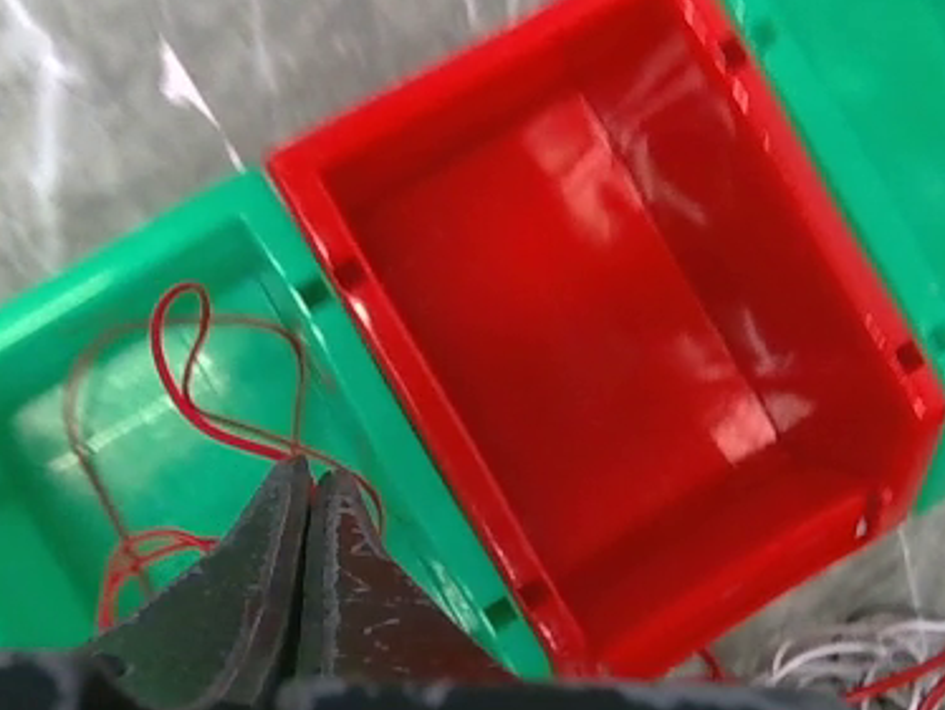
Operator: If the gripper is at the image centre, which way, left or right, must it move in the image to reach the bright red plastic bin seen at column 668, row 387?
Robot: Right.
Operator: Is the bright red plastic bin seen at column 668, row 387 closer to the image's left edge than to its right edge?
Robot: No.
